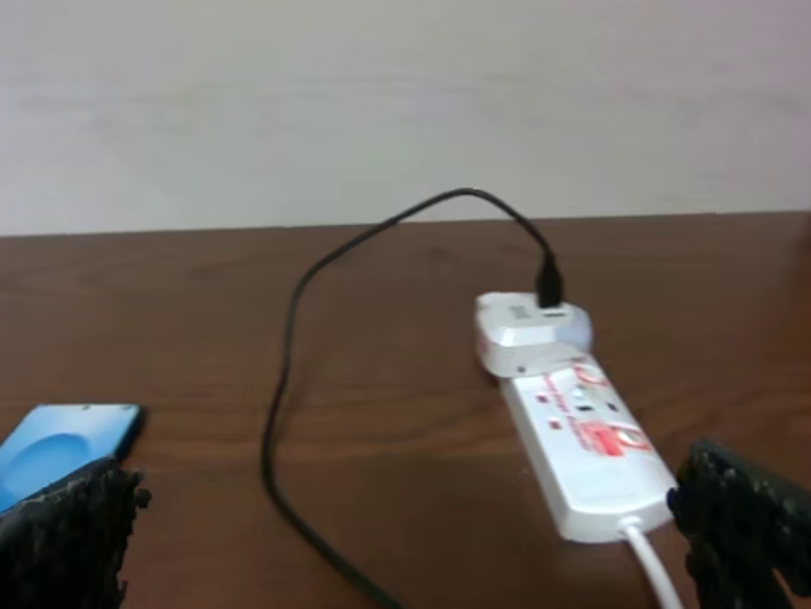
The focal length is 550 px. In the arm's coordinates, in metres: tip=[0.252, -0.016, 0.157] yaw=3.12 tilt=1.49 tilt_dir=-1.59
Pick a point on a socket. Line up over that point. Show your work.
Socket: pixel (587, 444)
Going straight down, the gripper lands: below the picture
Error right in the picture ≈ 0.107 m
Error up in the picture ≈ 0.156 m
Picture right, in the arm's axes = (cos(yaw), sin(yaw)) = (cos(3.12), sin(3.12)) = (-1.000, 0.022)
Picture up, in the arm's axes = (-sin(yaw), cos(yaw)) = (-0.022, -1.000)
Move = error right × picture right + error up × picture up = 0.107 × (-1.000, 0.022) + 0.156 × (-0.022, -1.000) = (-0.110, -0.154) m
Goal = tip + move = (0.252, -0.016) + (-0.110, -0.154) = (0.142, -0.170) m
Distance to move = √((-0.110)² + (-0.154)²) = 0.189 m
Lined up before moving (within 0.02 m)? 0.189 ≥ 0.02, so no
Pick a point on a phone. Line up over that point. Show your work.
Phone: pixel (38, 457)
Going straight down, the gripper lands: below the picture
Error right in the picture ≈ -0.207 m
Error up in the picture ≈ 0.168 m
Picture right, in the arm's axes = (cos(yaw), sin(yaw)) = (cos(3.12), sin(3.12)) = (-1.000, 0.022)
Picture up, in the arm's axes = (-sin(yaw), cos(yaw)) = (-0.022, -1.000)
Move = error right × picture right + error up × picture up = -0.207 × (-1.000, 0.022) + 0.168 × (-0.022, -1.000) = (0.203, -0.173) m
Goal = tip + move = (0.252, -0.016) + (0.203, -0.173) = (0.455, -0.189) m
Distance to move = √(0.203² + (-0.173)²) = 0.267 m
Lined up before moving (within 0.02 m)? 0.267 ≥ 0.02, so no
